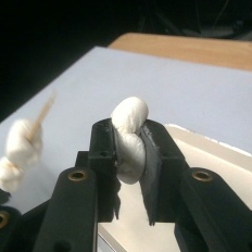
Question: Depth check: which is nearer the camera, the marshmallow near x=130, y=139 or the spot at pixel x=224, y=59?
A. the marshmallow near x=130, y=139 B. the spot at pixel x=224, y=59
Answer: A

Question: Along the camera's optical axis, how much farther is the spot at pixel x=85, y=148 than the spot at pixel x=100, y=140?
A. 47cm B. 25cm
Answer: B

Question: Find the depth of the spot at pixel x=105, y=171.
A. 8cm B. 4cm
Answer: A

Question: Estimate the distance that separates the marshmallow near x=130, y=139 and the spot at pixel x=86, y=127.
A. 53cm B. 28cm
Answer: B

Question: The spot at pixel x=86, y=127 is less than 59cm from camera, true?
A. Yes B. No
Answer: A

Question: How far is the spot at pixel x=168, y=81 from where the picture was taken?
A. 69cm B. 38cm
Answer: B

